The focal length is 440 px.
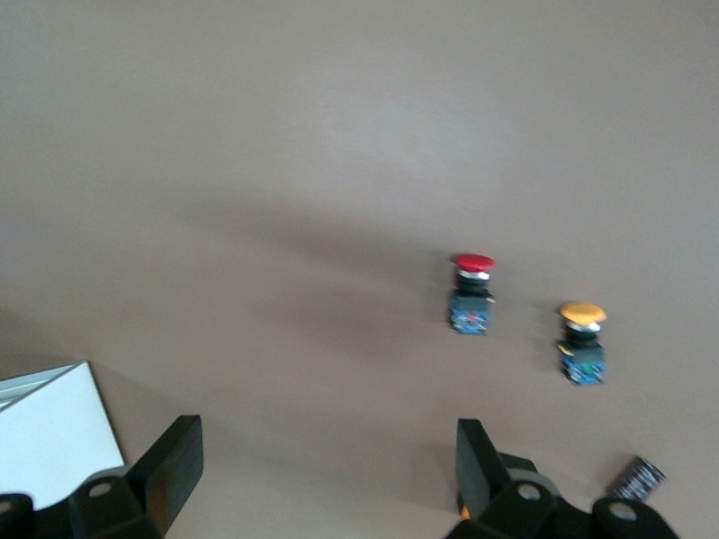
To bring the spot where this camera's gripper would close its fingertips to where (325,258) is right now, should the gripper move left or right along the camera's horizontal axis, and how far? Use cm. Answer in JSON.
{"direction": "left", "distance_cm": 2.8}

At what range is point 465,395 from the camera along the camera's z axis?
48.4 centimetres

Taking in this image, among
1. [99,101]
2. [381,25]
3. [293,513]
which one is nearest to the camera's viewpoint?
[381,25]

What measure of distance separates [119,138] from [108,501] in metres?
0.431

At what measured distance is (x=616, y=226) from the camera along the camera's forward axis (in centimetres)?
43.7

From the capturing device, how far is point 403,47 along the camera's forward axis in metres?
0.411

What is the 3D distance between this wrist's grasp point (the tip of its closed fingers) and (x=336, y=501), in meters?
0.418

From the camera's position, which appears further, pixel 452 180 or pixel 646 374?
pixel 646 374

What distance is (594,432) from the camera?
0.487 metres

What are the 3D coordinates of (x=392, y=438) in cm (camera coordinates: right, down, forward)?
(3.5, 19.3, 49.9)

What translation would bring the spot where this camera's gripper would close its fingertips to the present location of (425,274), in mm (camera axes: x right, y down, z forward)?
(77, -56, 293)

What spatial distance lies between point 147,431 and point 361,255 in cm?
33.1

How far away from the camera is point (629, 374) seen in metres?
0.470

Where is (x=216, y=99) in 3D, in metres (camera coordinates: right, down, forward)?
(-0.145, -0.171, 0.429)

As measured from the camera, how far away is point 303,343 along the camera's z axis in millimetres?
479

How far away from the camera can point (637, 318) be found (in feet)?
1.498

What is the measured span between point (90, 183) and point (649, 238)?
0.580 m

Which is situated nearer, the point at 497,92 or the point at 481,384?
the point at 497,92

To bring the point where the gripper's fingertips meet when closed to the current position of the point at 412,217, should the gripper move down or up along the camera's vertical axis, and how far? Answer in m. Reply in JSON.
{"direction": "up", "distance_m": 0.115}

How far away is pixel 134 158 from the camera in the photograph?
0.444 meters

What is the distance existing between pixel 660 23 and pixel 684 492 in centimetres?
50.4

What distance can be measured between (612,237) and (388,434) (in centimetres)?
32.1

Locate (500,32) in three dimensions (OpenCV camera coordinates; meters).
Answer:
(0.130, -0.224, 0.404)

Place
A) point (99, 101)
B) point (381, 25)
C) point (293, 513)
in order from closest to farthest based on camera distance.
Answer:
point (381, 25) < point (99, 101) < point (293, 513)

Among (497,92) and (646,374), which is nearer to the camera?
(497,92)

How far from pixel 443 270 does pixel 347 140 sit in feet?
0.537

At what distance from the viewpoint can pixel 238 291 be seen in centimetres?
47.0
